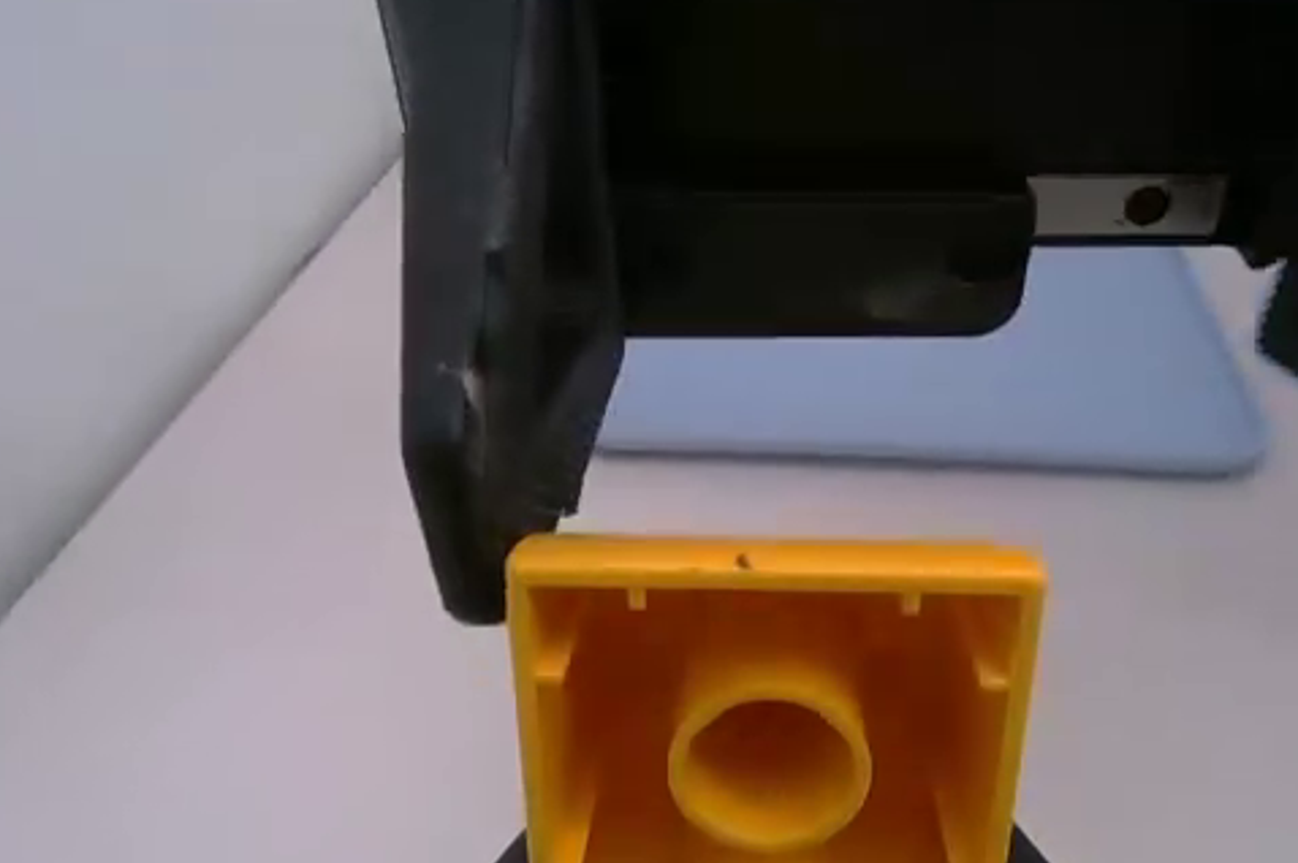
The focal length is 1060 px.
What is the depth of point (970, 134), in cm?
12.2
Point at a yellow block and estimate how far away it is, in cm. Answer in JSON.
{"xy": [772, 731], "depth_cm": 8.1}
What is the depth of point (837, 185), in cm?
12.5
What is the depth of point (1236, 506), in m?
0.495
